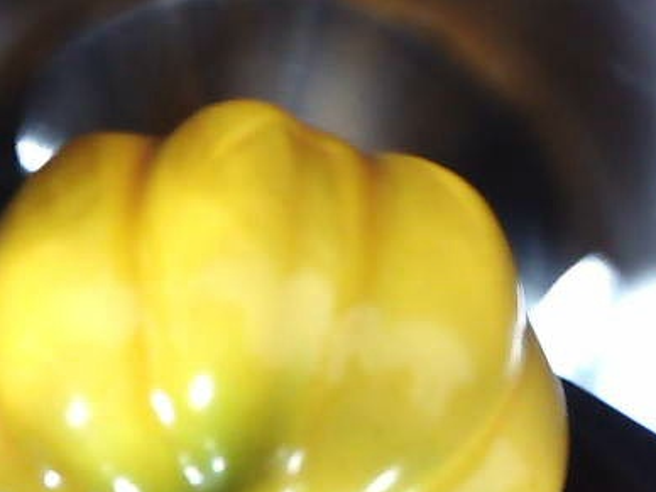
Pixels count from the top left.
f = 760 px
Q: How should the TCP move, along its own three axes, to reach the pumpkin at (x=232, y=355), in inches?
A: 0.0 to the left, 1.3 up and 1.8 back
